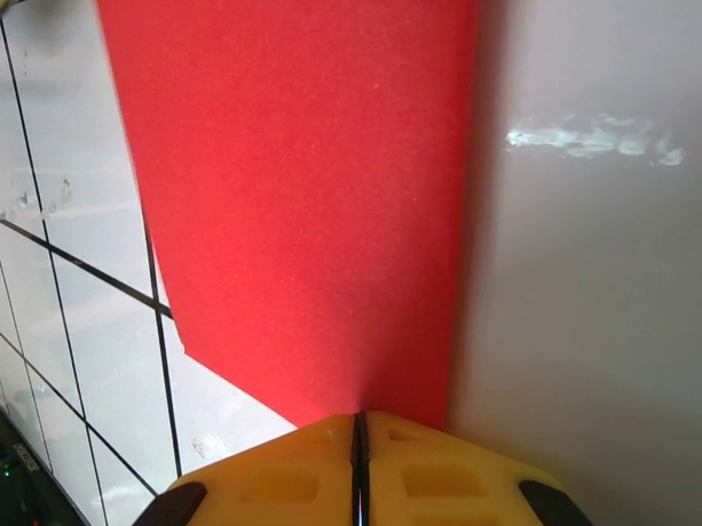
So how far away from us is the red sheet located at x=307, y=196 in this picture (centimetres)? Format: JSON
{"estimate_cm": 9.0}
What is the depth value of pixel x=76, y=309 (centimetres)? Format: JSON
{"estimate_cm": 20.7}
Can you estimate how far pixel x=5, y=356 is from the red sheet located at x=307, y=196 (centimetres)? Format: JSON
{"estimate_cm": 37.2}
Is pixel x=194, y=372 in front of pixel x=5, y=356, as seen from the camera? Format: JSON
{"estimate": true}
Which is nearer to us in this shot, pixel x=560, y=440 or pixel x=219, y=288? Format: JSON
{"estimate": "pixel x=560, y=440"}
